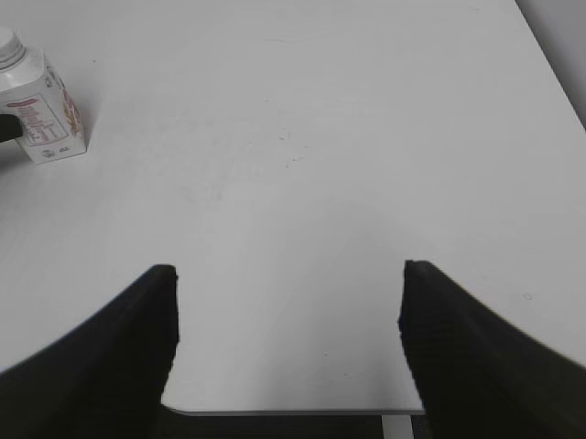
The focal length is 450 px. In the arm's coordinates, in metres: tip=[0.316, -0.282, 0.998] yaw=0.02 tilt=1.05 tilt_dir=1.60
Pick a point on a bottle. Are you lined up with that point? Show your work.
Bottle: at (37, 110)
Spot straight below the gripper: (294, 437)
Gap right in the picture ≈ -0.217 m
Gap up in the picture ≈ 0.250 m
Picture right, in the arm's axes = (cos(yaw), sin(yaw)) = (cos(0.02), sin(0.02)) = (1.000, 0.020)
Picture up, in the arm's axes = (-sin(yaw), cos(yaw)) = (-0.020, 1.000)
Move = gap right × picture right + gap up × picture up = -0.217 × (1.000, 0.020) + 0.250 × (-0.020, 1.000) = (-0.222, 0.246) m
New position = tip + move = (0.316, -0.282) + (-0.222, 0.246) = (0.094, -0.036) m
Distance to move = √((-0.222)² + 0.246²) = 0.331 m
Lined up (within 0.02 m)? 0.331 ≥ 0.02, so no
